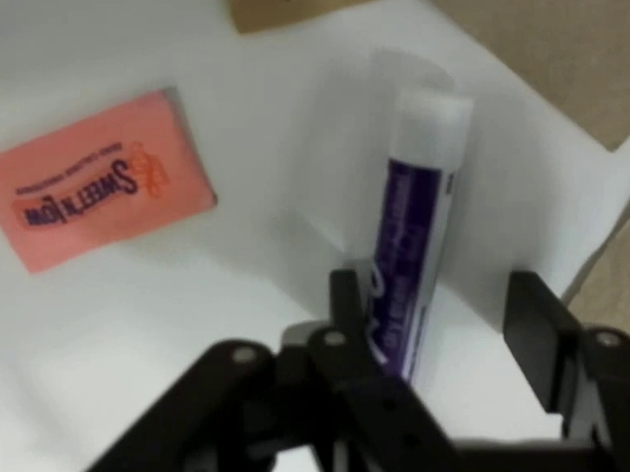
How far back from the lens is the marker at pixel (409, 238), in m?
Approx. 0.157m

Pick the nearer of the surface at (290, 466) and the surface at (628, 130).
The surface at (628, 130)

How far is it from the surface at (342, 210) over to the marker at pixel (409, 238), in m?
Approx. 0.021m

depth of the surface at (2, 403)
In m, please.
Approx. 0.193m

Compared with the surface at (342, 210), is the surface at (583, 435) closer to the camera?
Yes

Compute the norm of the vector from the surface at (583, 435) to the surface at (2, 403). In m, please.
Approx. 0.172m

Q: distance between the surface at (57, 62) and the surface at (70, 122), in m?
Approx. 0.015m

